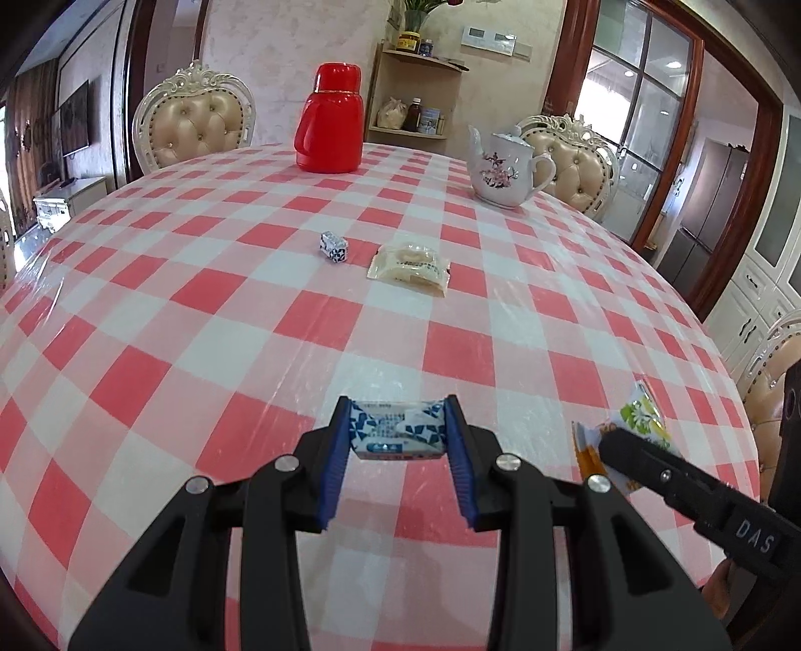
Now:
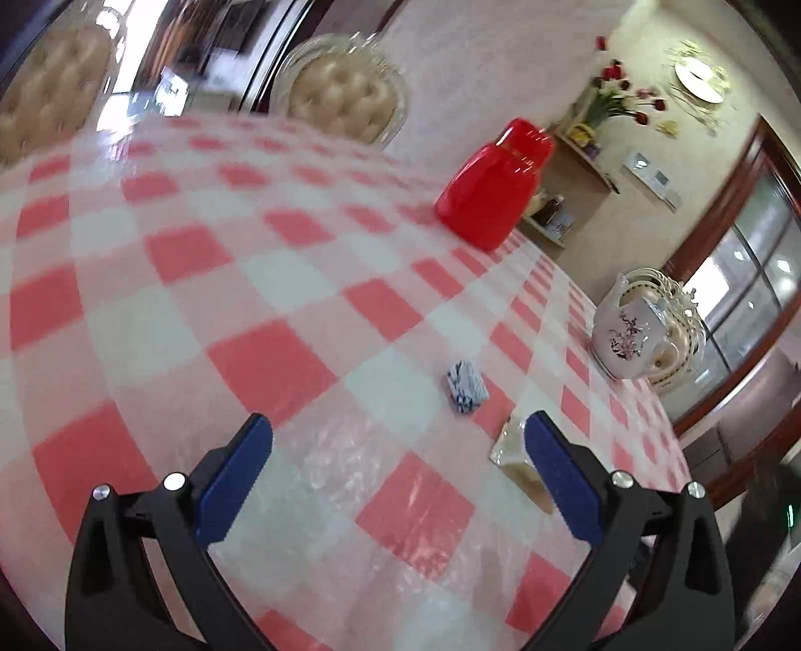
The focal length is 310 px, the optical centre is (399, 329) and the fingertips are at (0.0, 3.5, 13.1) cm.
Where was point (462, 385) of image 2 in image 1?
[327, 245]
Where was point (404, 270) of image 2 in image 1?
[278, 211]
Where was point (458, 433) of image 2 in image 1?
[337, 273]
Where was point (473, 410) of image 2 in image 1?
[344, 257]
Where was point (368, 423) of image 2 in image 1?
[270, 288]
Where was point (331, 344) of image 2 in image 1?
[238, 265]
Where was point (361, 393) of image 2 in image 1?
[262, 277]
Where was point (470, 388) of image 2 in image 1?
[332, 244]
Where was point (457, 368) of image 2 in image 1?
[322, 239]
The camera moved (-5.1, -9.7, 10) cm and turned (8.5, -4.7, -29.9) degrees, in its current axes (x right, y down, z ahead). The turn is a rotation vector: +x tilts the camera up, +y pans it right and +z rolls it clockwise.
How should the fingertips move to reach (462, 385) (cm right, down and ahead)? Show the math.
Same point in image 1: (327, 245)
Lens distortion: too large to triangulate
Depth by eye ≈ 21.1 cm
Right of the camera = (x - centre x) × depth / focal length = (462 - 399) × 21.1 / 310 = 4.3 cm
Down from the camera = (y - centre y) × depth / focal length = (385 - 329) × 21.1 / 310 = 3.8 cm
Offset = (right, down, depth) - fingertips = (4.3, 3.8, 21.1) - (0.0, 3.5, 13.1) = (4.3, 0.3, 8.0) cm
Would the fingertips close on that exact spot? no
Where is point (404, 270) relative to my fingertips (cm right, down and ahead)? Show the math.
Same point in image 1: (278, 211)
Lens distortion: too large to triangulate
Depth by eye ≈ 30.7 cm
Right of the camera = (x - centre x) × depth / focal length = (404 - 399) × 30.7 / 310 = 0.5 cm
Down from the camera = (y - centre y) × depth / focal length = (270 - 329) × 30.7 / 310 = -5.8 cm
Offset = (right, down, depth) - fingertips = (0.5, -5.8, 30.7) - (0.0, 3.5, 13.1) = (0.5, -9.3, 17.6) cm
Would the fingertips close on that exact spot? no
